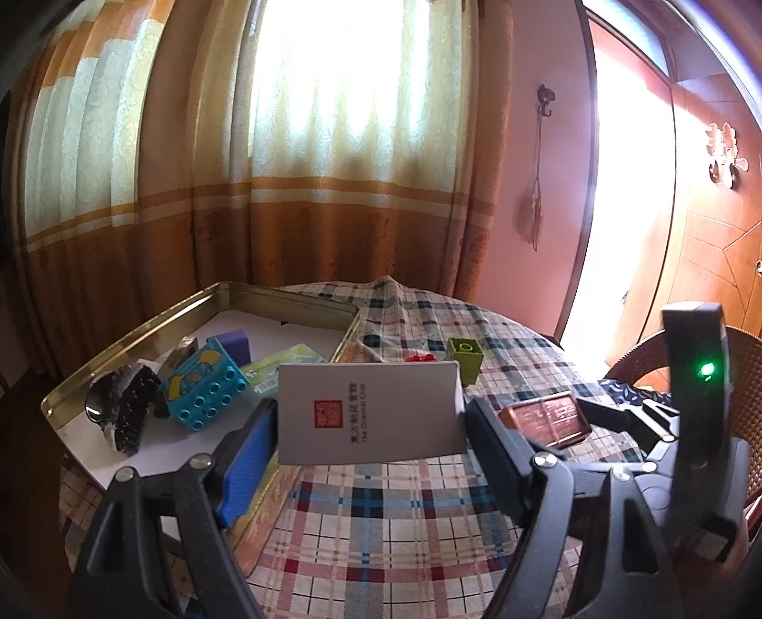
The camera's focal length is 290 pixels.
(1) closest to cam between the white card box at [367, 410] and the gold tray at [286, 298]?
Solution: the white card box
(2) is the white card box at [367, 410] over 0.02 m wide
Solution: yes
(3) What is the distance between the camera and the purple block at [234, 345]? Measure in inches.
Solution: 9.4 in
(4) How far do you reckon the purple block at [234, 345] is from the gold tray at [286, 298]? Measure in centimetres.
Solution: 11.5 cm
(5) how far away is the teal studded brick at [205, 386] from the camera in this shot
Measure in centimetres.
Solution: 18.0 cm
